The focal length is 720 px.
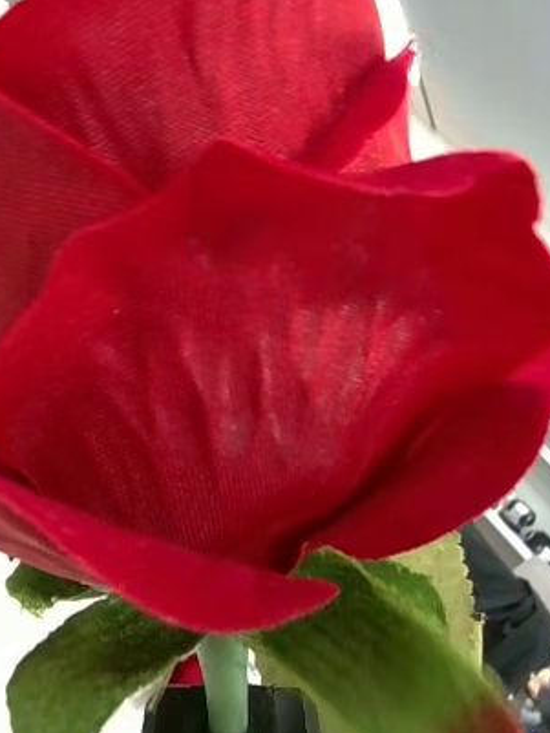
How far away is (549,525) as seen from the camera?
494.2cm

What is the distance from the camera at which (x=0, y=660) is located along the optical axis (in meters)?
0.619

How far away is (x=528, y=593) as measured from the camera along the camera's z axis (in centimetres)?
202.0

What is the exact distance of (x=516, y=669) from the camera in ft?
6.249

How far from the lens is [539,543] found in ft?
16.253

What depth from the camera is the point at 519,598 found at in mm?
1996
